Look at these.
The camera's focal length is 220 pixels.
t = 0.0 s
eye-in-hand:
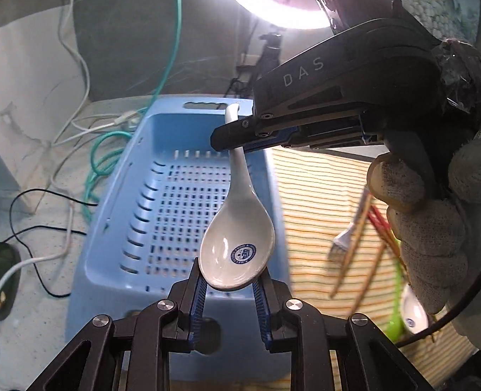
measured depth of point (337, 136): 14.2 centimeters
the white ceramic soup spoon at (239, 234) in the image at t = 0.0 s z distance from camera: 12.5 centimeters
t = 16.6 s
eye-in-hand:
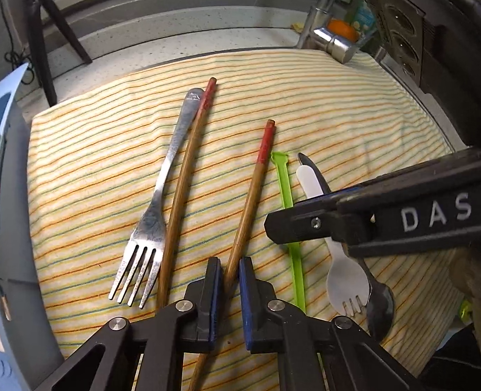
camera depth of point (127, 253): 11.4 centimeters
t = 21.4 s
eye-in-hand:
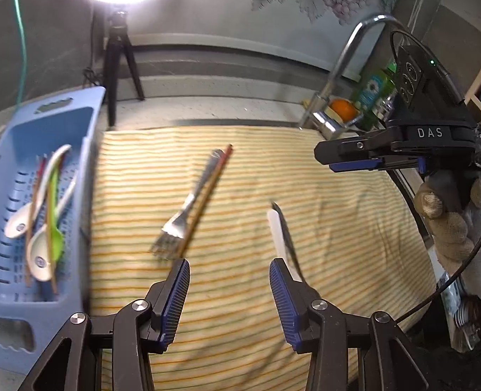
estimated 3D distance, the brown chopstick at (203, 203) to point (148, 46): 39.2 centimeters
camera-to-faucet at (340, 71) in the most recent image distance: 33.3 centimeters
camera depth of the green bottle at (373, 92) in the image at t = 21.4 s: 50.0 centimeters
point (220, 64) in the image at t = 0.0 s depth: 39.4 centimeters
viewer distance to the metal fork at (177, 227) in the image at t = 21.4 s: 22.6 centimeters
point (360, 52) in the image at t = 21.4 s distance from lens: 51.4 centimeters
